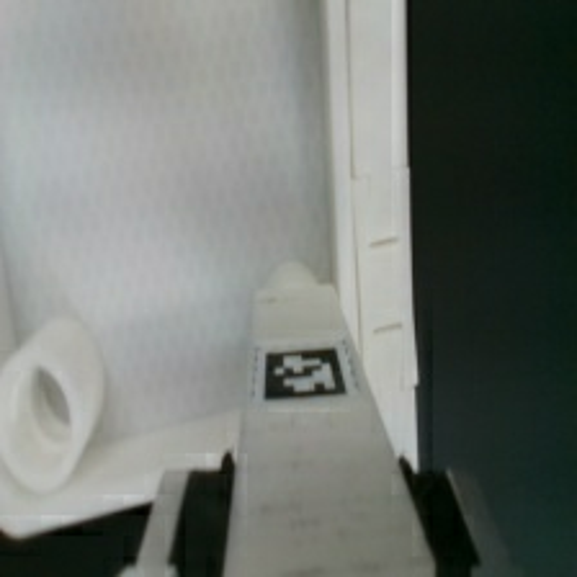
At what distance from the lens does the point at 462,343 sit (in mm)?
192

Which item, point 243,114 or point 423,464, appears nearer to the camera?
point 243,114

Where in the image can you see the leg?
[305,413]

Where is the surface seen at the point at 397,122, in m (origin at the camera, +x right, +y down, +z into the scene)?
(0.039, -0.034, 0.152)

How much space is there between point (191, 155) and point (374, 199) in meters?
0.077

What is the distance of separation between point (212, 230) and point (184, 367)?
3.8 centimetres

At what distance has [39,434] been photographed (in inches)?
6.74

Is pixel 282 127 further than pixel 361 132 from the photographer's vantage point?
Yes

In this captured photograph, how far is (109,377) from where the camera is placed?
18.4cm

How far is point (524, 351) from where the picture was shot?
195 millimetres

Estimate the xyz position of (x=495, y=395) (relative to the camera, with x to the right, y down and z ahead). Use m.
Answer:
(0.098, 0.030, 0.197)

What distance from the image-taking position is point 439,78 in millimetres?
176

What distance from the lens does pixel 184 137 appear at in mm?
172

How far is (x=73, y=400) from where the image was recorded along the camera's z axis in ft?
0.523

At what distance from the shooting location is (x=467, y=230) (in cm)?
18.5

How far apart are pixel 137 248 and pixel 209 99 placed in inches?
1.90

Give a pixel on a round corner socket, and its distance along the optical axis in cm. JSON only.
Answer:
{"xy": [37, 413], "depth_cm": 17.4}

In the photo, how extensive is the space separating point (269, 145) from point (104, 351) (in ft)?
0.294

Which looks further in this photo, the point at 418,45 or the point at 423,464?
the point at 423,464
